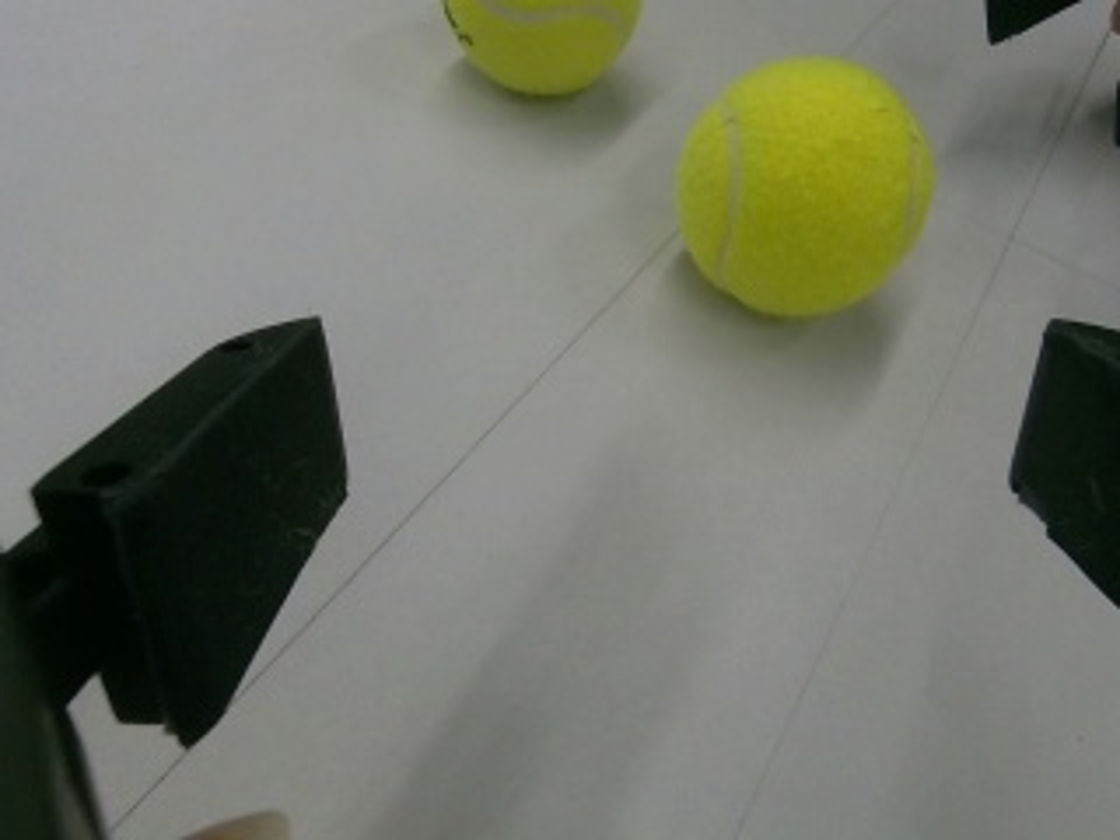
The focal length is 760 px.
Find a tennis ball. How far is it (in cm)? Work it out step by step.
Location: (806, 166)
Opposite edges: (710, 279), (893, 96)
Span in the image = sqrt((893 - 710)**2 + (279 - 96)**2) = 259 px
Physical span ~ 6.2 cm
Depth = focal length * physical span / span in the image = 760 * 6.2 / 259 = 18.2 cm
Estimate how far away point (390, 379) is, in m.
0.190
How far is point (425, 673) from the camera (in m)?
0.150
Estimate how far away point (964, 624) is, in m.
0.174
